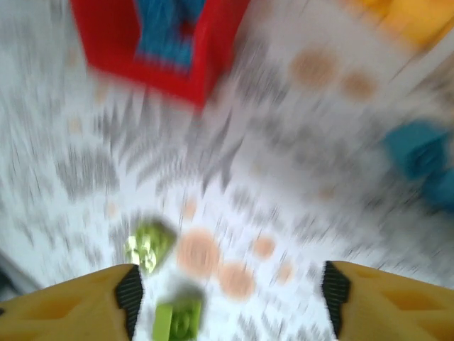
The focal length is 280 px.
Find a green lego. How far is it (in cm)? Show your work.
Location: (177, 320)
Opposite edges: (154, 320), (199, 320)
Size in the image = 199 - 154 = 45 px
Physical size ≈ 3.7 cm
Depth = focal length · physical size / size in the image = 280 · 3.7 / 45 = 23.0 cm
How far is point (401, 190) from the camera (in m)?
0.22
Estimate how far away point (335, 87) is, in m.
0.24
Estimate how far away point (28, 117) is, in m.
0.30
